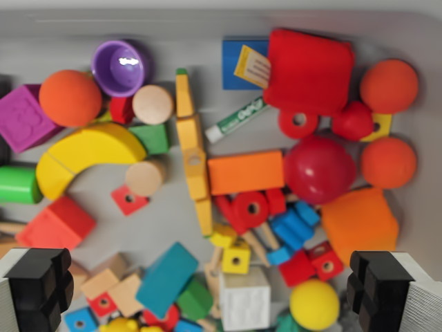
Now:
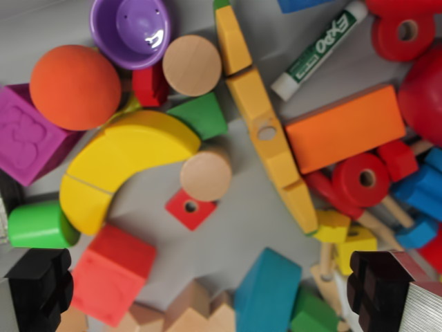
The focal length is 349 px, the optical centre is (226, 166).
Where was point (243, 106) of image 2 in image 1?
[179, 139]
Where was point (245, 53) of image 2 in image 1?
[188, 107]
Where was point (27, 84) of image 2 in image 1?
[39, 86]
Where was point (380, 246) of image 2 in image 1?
[252, 258]
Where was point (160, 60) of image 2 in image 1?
[132, 95]
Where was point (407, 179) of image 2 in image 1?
[280, 216]
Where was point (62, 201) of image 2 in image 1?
[38, 170]
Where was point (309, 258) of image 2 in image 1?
[205, 256]
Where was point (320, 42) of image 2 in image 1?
[241, 112]
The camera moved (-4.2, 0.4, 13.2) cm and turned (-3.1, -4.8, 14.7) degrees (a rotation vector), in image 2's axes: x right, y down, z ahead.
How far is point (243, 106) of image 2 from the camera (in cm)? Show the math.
Same point in image 1: (179, 139)
Lens distortion: small
Without the rotation = (179, 139) rotated by (3.1, 4.8, -14.7) degrees = (200, 129)
Parallax in x = 200 − 243 = -43 px
Pixels from centre = 200 − 226 = -26 px
Depth = (focal length × move right − pixels from centre × move ahead) ÷ parallax = (349 × (-4.2) − (-26) × 13.2) ÷ (-43) = (-1465.8 − (-343.2)) ÷ (-43) = -1122.6 ÷ (-43) = 26.1 cm
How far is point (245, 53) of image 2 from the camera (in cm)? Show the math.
Same point in image 1: (188, 107)
Lens distortion: small
Without the rotation = (188, 107) rotated by (3.1, 4.8, -14.7) degrees = (201, 96)
Parallax in x = 201 − 245 = -44 px
Pixels from centre = 201 − 226 = -25 px
Depth = (focal length × move right − pixels from centre × move ahead) ÷ parallax = (349 × (-4.2) − (-25) × 13.2) ÷ (-44) = (-1465.8 − (-330)) ÷ (-44) = -1135.8 ÷ (-44) = 25.8 cm
